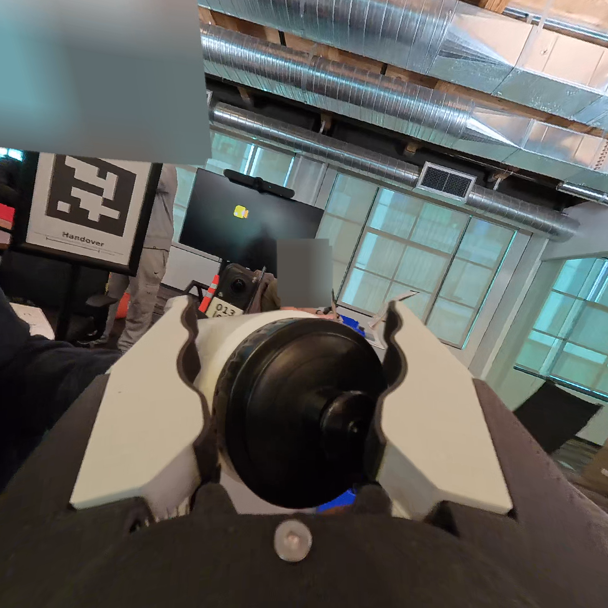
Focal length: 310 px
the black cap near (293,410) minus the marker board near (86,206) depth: -0.58 metres
